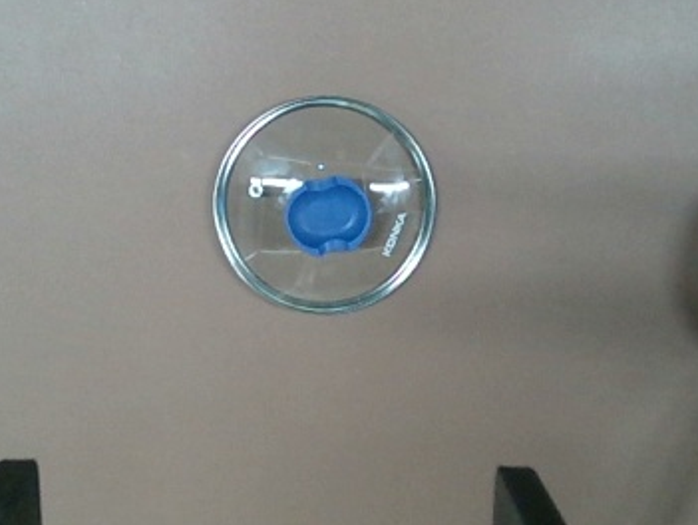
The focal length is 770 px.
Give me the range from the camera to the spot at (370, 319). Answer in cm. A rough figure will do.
63

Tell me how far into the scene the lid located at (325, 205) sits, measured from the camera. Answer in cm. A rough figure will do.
56

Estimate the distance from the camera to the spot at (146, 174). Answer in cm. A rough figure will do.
60

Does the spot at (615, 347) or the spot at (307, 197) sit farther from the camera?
spot at (615, 347)

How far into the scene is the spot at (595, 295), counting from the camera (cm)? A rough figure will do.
64

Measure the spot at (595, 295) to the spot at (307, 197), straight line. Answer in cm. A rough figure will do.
26

